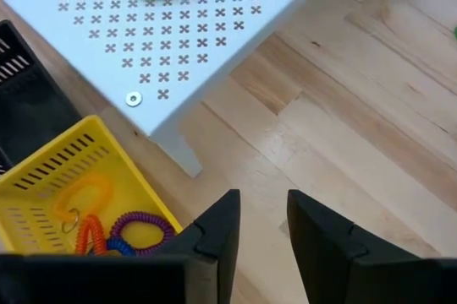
Gripper should close in on the purple coil at pixel (133, 216). Down or up in the image? Answer: Down
Is the yellow basket at pixel (19, 198) sitting left or right of the purple coil at pixel (133, 216) in the photo? Answer: Left
Going by the photo, to move the orange coil at pixel (90, 225) to where the yellow basket at pixel (19, 198) is, would you go right or left? Answer: Left
